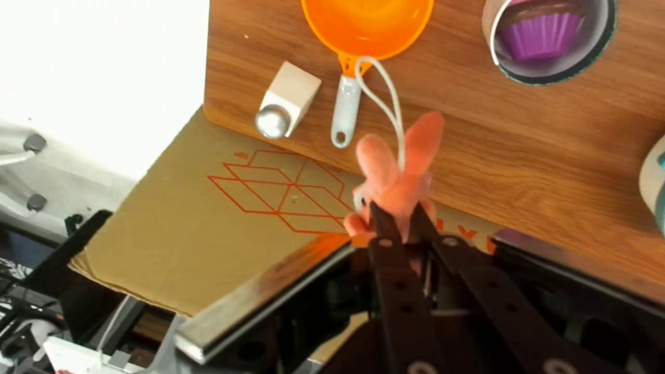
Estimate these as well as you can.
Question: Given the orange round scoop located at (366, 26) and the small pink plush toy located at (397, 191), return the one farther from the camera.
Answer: the orange round scoop

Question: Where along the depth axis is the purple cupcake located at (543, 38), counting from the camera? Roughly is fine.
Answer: approximately 9 inches

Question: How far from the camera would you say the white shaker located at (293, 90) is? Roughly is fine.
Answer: approximately 12 inches

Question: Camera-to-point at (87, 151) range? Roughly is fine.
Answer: approximately 58 inches

